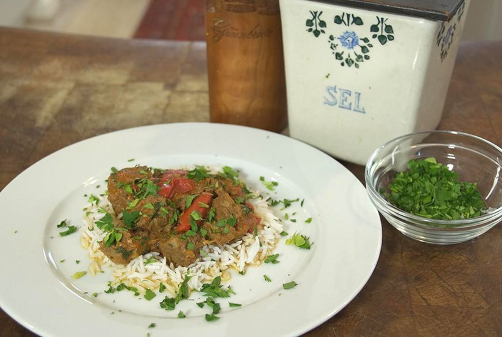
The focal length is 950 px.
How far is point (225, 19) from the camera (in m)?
0.768
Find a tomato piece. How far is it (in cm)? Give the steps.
Location: (192, 208)
Endpoints: (177, 231), (210, 194)
Size in the image = sqrt((210 - 177)^2 + (231 - 194)^2) = 50 px
Physical size: about 3.6 cm
Depth = focal length * physical size / size in the image = 950 * 3.6 / 50 = 68.4 cm
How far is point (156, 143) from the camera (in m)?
0.804
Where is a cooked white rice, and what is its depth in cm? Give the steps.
Location: (197, 268)
Endpoints: (89, 258), (274, 247)
Size in the image = sqrt((274 - 89)^2 + (258 - 247)^2) = 185 px
Physical size: about 13.3 cm
Depth = focal length * physical size / size in the image = 950 * 13.3 / 185 = 68.3 cm
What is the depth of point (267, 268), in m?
0.679
